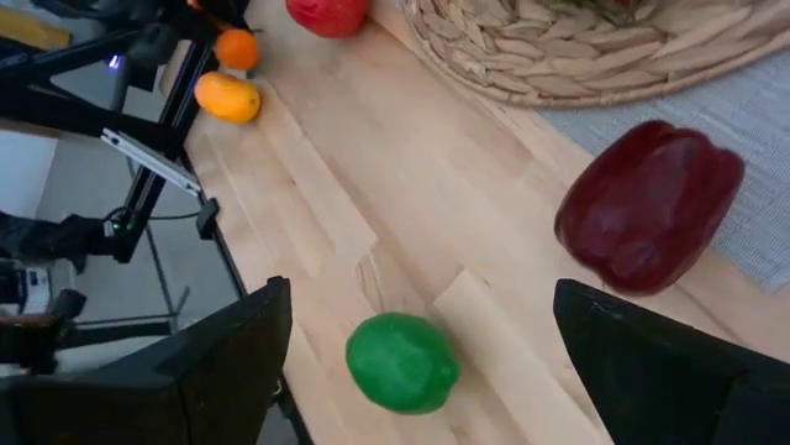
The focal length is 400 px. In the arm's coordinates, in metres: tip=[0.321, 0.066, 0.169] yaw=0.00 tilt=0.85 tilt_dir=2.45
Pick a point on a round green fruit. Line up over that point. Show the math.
Round green fruit: at (401, 360)
Where the gripper would land: (602, 289)
Offset right in the picture ≈ -0.110 m
Offset up in the picture ≈ -0.046 m
Picture right, in the arm's axes = (cos(yaw), sin(yaw)) = (cos(0.00), sin(0.00)) = (1.000, 0.000)
Picture up, in the arm's axes = (-sin(yaw), cos(yaw)) = (0.000, 1.000)
Move = offset right × picture right + offset up × picture up = -0.110 × (1.000, 0.000) + (-0.046) × (0.000, 1.000) = (-0.110, -0.046) m
New position = tip + move = (0.321, 0.066) + (-0.110, -0.046) = (0.211, 0.020) m
Length of the move = √((-0.110)² + (-0.046)²) = 0.119 m
Lined up to begin with (within 0.02 m)? 0.119 ≥ 0.02, so no
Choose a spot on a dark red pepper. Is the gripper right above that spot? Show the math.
Dark red pepper: at (651, 195)
Where the gripper would land: (602, 289)
Offset right in the picture ≈ 0.037 m
Offset up in the picture ≈ 0.043 m
Picture right, in the arm's axes = (cos(yaw), sin(yaw)) = (cos(0.00), sin(0.00)) = (1.000, 0.000)
Picture up, in the arm's axes = (-sin(yaw), cos(yaw)) = (0.000, 1.000)
Move = offset right × picture right + offset up × picture up = 0.037 × (1.000, 0.000) + 0.043 × (0.000, 1.000) = (0.037, 0.043) m
New position = tip + move = (0.321, 0.066) + (0.037, 0.043) = (0.358, 0.109) m
Length of the move = √(0.037² + 0.043²) = 0.057 m
Lined up (within 0.02 m)? 0.057 ≥ 0.02, so no
